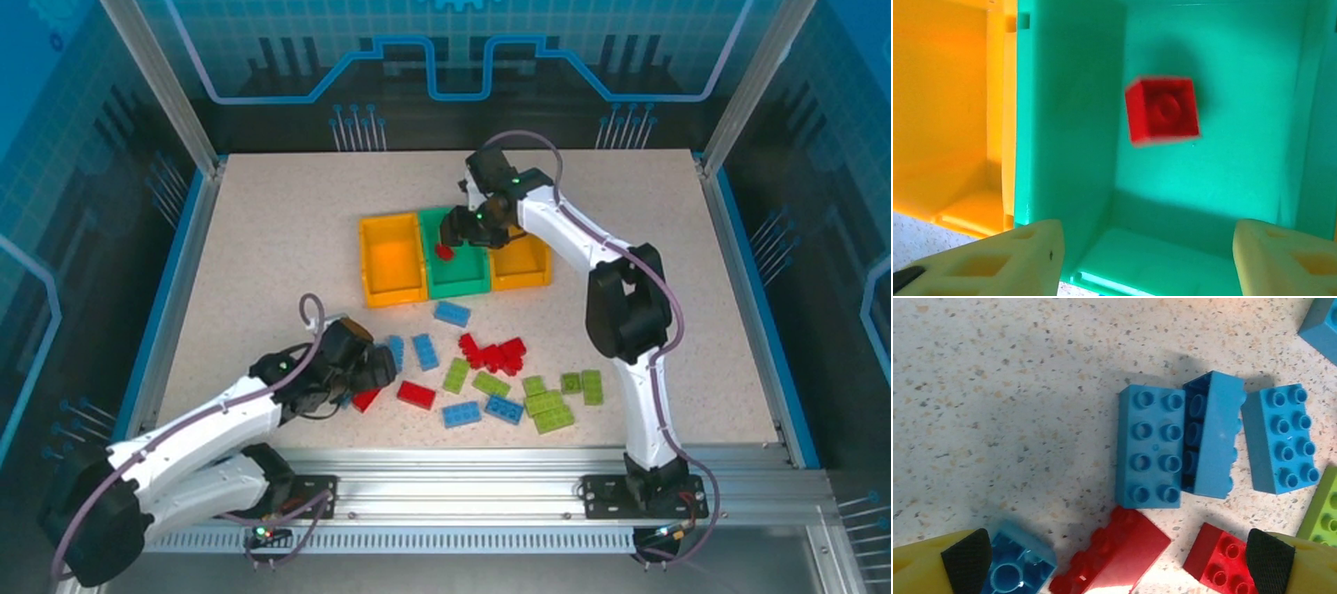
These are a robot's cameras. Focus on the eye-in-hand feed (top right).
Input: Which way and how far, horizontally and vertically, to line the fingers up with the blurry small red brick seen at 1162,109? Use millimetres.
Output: 7 mm right; 13 mm up
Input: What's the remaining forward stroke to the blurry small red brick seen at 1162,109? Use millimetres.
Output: roughly 62 mm
